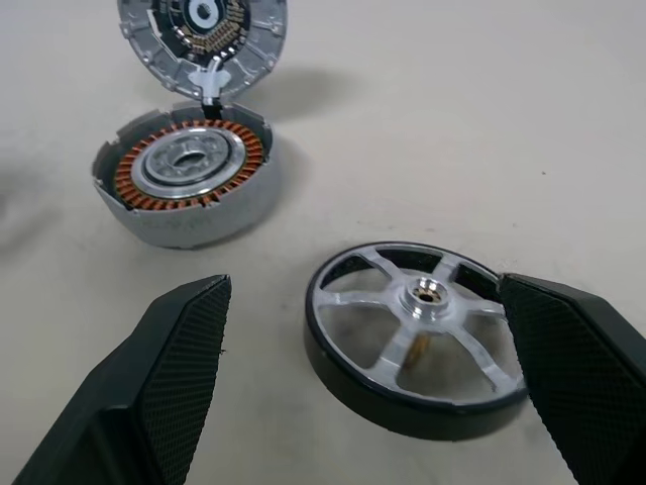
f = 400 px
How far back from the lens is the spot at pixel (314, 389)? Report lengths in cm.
14.5 cm

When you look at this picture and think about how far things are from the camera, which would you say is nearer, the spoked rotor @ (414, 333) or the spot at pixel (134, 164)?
the spoked rotor @ (414, 333)

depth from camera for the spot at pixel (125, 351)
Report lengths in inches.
2.6 in

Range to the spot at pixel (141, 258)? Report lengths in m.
0.197 m

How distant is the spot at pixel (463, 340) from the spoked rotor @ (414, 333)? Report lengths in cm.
1.7 cm

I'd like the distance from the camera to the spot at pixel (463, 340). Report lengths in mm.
130 mm

